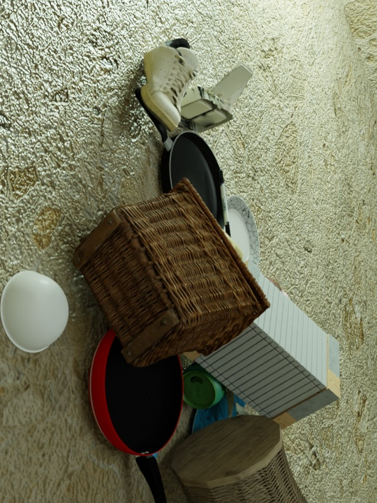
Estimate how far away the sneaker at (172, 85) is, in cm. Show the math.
Edges: (184, 39), (158, 120)
Real span across the view ≈ 15.2 cm
Span in pixels = √((184 - 158)² + (120 - 39)²) = 85 px
Focal length ≈ 640 px
Depth = focal length · real span / span in pixels = 640 · 15.2 / 85 = 114.4 cm
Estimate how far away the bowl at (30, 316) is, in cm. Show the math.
Edges: (34, 271), (34, 353)
Real span across the view ≈ 10.8 cm
Span in pixels = 353 - 271 = 82 px
Depth = focal length · real span / span in pixels = 640 · 10.8 / 82 = 84.3 cm
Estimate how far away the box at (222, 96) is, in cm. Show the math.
Edges: (181, 108), (251, 76)
Real span across the view ≈ 15.3 cm
Span in pixels = √((251 - 181)² + (108 - 76)²) = 77 px
Depth = focal length · real span / span in pixels = 640 · 15.3 / 77 = 127.2 cm
